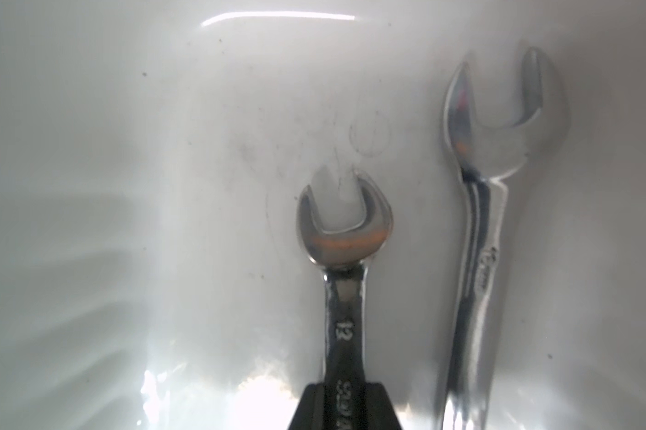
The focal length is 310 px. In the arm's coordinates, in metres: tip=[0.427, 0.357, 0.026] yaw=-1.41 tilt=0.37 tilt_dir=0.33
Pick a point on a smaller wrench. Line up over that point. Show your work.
Smaller wrench: at (343, 333)
Spot straight below the gripper: (330, 391)
Offset right in the image ≈ 0.005 m
Offset up in the image ≈ 0.026 m
Image right, in the arm's axes = (cos(yaw), sin(yaw)) = (cos(-1.41), sin(-1.41)) = (0.160, -0.987)
Image up, in the arm's axes = (-sin(yaw), cos(yaw)) = (0.987, 0.160)
Move = offset right * image right + offset up * image up = 0.005 * (0.160, -0.987) + 0.026 * (0.987, 0.160) = (0.026, -0.001) m
Target = tip + move = (0.427, 0.357) + (0.026, -0.001) = (0.453, 0.356) m
Distance to move = sqrt(0.026^2 + (-0.001)^2) = 0.026 m
Already lined up (within 0.02 m)? 0.026 >= 0.02, so no
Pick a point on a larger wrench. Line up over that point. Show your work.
Larger wrench: at (478, 266)
Spot straight below the gripper: (330, 391)
Offset right in the image ≈ 0.043 m
Offset up in the image ≈ 0.042 m
Image right, in the arm's axes = (cos(yaw), sin(yaw)) = (cos(-1.41), sin(-1.41)) = (0.160, -0.987)
Image up, in the arm's axes = (-sin(yaw), cos(yaw)) = (0.987, 0.160)
Move = offset right * image right + offset up * image up = 0.043 * (0.160, -0.987) + 0.042 * (0.987, 0.160) = (0.048, -0.036) m
Target = tip + move = (0.427, 0.357) + (0.048, -0.036) = (0.475, 0.321) m
Distance to move = sqrt(0.048^2 + (-0.036)^2) = 0.060 m
Already lined up (within 0.02 m)? 0.060 >= 0.02, so no
